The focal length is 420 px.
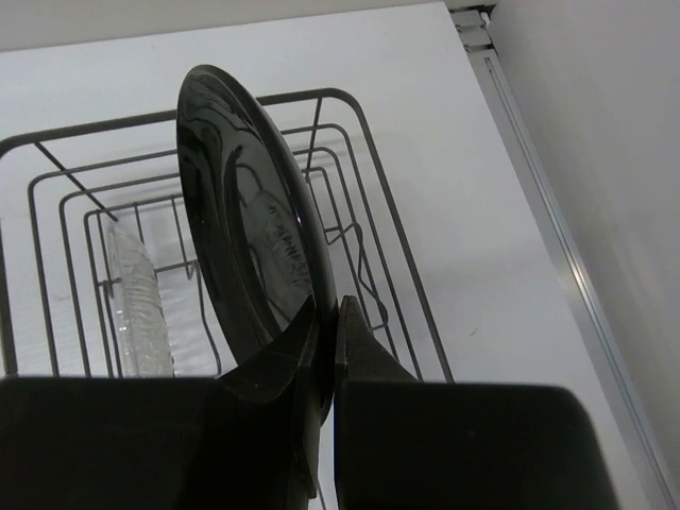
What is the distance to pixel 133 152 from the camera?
38.6 centimetres

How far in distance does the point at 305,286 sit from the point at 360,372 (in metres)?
0.090

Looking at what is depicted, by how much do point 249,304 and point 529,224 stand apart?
1.118 ft

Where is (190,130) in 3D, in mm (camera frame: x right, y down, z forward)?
(-74, -57, 193)

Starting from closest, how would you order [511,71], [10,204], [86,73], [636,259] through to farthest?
[10,204] → [86,73] → [636,259] → [511,71]

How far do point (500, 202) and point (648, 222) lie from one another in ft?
0.462

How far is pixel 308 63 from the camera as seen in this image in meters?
0.442

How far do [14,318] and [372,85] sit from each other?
395 mm

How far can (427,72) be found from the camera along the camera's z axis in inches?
18.37

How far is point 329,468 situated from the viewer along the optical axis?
0.061m

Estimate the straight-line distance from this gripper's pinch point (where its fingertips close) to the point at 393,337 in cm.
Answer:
24.6

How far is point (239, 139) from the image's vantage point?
0.542 ft

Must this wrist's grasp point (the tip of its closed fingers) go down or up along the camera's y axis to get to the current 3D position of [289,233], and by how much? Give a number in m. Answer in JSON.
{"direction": "up", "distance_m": 0.026}

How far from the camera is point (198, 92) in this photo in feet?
0.559

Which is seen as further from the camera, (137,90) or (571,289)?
(571,289)

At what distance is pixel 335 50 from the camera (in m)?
0.451

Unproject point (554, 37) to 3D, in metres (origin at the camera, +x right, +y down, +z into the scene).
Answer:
(0.227, -0.238, 0.459)

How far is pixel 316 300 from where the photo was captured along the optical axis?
122 mm

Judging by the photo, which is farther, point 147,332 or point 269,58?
point 269,58

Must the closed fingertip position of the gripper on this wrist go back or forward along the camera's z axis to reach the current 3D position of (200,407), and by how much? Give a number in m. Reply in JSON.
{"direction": "back", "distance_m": 0.117}

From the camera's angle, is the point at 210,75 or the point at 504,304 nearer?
the point at 210,75

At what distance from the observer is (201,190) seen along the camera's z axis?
8.33 inches

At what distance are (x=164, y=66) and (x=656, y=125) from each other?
0.472 m

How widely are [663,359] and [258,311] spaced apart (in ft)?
1.441

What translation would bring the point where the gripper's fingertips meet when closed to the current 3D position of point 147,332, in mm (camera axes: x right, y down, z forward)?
(-106, 25, 80)

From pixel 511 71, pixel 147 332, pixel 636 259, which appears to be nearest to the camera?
pixel 147 332

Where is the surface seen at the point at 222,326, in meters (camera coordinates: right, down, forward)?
(-0.071, 0.042, 0.232)
